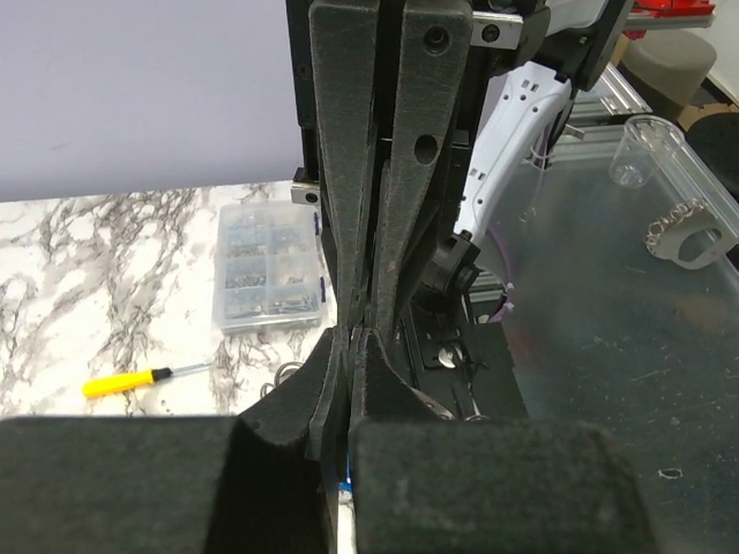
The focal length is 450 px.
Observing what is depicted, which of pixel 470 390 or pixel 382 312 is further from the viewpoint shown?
pixel 470 390

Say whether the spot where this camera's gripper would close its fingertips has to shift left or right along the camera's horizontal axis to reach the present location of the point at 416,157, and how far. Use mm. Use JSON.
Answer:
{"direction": "right", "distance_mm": 21}

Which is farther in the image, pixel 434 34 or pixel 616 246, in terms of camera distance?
pixel 616 246

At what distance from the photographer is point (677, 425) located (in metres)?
0.530

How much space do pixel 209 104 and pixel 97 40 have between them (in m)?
0.151

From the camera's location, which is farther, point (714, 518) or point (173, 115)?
point (173, 115)

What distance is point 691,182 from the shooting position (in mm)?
777

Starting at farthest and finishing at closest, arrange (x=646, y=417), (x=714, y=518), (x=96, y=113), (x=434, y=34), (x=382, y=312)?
1. (x=96, y=113)
2. (x=646, y=417)
3. (x=714, y=518)
4. (x=382, y=312)
5. (x=434, y=34)

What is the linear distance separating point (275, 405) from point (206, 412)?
49.4 cm

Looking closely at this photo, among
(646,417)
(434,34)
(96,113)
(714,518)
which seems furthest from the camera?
(96,113)

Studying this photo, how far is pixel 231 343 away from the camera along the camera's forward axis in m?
0.577

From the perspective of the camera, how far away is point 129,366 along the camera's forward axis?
55.6 centimetres

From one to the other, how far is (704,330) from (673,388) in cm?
11.2

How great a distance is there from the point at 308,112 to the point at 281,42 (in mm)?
513

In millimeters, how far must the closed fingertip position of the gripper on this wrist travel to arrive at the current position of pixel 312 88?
93

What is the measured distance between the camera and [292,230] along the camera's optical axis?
0.637 m

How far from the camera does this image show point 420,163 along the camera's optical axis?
15.1 cm

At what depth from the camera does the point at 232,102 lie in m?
0.666

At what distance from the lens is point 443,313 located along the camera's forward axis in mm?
589

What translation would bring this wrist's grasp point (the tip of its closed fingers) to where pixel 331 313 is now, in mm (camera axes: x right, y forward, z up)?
(-49, 460, -22)

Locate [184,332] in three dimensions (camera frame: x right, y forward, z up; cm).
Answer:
(-24.5, 58.5, -6.5)

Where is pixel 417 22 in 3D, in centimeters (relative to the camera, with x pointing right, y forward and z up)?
(1.3, 13.0, 7.5)

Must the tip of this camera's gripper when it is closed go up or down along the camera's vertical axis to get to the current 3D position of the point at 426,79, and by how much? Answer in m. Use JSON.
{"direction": "up", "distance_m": 0.082}

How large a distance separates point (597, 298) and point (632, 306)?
0.048 metres

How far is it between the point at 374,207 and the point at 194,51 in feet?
1.891

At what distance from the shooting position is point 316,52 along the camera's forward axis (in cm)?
13.7

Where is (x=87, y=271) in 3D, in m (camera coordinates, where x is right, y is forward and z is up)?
(-0.408, 0.639, 0.015)
